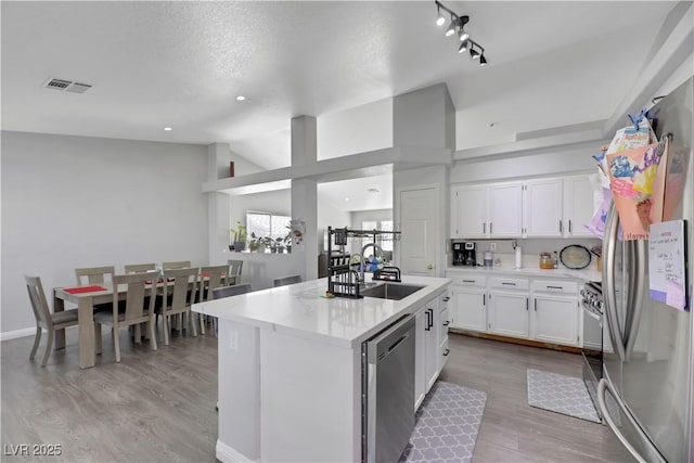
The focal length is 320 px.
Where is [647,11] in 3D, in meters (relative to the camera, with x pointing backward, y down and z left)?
(-2.77, -1.92, -2.62)

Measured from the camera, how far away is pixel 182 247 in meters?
6.10

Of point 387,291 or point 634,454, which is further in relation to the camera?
point 387,291

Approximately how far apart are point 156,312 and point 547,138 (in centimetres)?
534

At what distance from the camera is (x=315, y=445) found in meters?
1.54

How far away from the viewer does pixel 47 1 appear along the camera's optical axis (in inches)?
87.0

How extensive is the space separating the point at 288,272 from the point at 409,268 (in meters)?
2.09

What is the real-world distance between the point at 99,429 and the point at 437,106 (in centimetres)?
466

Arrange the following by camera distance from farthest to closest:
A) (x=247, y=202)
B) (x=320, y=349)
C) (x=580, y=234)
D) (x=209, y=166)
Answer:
(x=247, y=202) → (x=209, y=166) → (x=580, y=234) → (x=320, y=349)

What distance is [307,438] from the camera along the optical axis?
157 centimetres

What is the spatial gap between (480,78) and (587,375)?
3.42m

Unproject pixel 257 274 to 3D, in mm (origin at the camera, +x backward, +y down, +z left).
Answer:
(-5848, 798, 1645)

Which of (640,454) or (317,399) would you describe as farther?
(317,399)

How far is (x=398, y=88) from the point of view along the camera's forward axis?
4180 millimetres

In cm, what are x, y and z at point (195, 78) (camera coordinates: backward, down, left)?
(-354, -170, 169)

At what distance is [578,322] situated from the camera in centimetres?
347

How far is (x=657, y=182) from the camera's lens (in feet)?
3.52

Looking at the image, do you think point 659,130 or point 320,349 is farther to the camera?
point 320,349

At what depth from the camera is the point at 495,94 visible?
4.41m

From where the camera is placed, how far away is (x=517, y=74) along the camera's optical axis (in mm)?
3900

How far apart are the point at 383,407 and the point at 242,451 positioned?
0.91 meters

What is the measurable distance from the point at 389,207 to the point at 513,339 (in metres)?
8.23

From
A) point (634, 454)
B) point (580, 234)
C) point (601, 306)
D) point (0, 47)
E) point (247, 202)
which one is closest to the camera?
point (634, 454)
